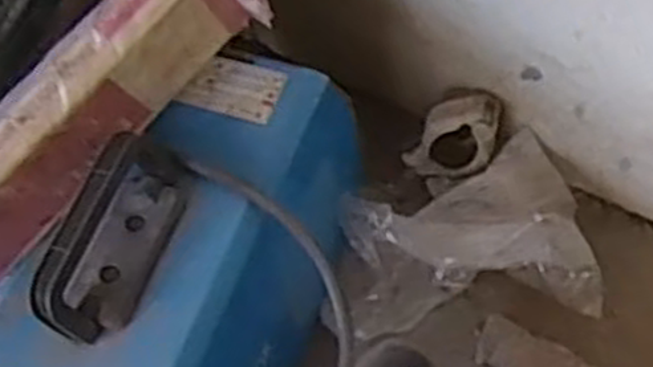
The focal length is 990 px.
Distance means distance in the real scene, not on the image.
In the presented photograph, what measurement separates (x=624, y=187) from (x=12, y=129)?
0.476m

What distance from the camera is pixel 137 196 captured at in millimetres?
619

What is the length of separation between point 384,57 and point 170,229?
0.299 metres

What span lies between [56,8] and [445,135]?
0.317 m

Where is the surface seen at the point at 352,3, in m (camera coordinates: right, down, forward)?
(0.022, -0.146, 0.798)

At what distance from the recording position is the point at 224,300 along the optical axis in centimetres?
59.9

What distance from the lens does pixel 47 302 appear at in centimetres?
55.1

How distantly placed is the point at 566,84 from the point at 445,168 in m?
0.130

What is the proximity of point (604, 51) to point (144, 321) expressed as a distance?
349mm

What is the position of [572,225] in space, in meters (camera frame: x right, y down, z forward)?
(0.195, 0.034, 0.771)

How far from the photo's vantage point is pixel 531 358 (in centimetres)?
74.3

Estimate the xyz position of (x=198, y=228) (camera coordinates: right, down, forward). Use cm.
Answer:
(-7.7, 2.7, 60.9)

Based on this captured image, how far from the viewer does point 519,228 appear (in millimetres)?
752

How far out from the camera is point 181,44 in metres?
0.582

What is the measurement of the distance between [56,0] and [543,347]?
1.403 feet

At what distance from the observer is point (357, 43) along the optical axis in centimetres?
84.3

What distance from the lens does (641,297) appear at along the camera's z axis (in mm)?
773

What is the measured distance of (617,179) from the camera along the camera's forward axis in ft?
2.554
